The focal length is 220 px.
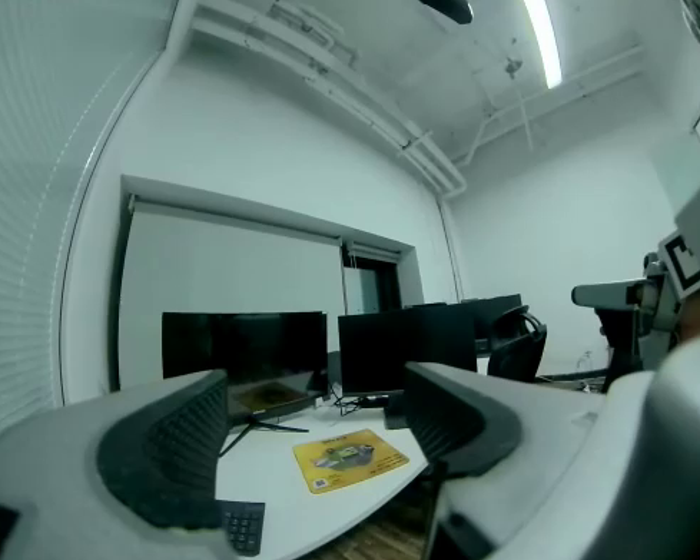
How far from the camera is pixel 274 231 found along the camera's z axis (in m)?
1.163

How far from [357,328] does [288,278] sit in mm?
540

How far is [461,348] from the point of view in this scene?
80.4 cm

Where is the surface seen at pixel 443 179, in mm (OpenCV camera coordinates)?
(1225, -1255, 2572)

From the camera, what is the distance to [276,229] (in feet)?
3.863

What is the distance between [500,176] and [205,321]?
3647 millimetres

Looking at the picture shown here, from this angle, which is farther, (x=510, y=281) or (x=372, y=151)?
(x=510, y=281)

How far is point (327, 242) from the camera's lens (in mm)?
1446

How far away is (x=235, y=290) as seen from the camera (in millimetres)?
949

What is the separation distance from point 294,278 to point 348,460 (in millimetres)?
917

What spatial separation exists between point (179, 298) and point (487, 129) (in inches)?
156.06

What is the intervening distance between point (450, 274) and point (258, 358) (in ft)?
8.424

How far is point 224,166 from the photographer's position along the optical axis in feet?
2.787

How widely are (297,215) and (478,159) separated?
3.124 metres

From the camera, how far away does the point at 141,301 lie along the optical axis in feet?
2.073

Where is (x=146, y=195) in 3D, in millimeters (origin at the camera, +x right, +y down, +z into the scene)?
(-889, -374, 659)

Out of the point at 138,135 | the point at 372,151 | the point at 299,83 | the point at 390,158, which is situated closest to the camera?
the point at 138,135

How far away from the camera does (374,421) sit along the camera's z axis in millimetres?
786

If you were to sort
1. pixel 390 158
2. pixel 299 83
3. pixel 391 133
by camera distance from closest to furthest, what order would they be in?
pixel 299 83, pixel 391 133, pixel 390 158

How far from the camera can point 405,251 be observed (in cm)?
210.4

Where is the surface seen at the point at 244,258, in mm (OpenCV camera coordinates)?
(-535, -107, 1005)

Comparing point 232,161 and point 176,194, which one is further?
point 232,161

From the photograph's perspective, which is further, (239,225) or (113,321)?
(239,225)
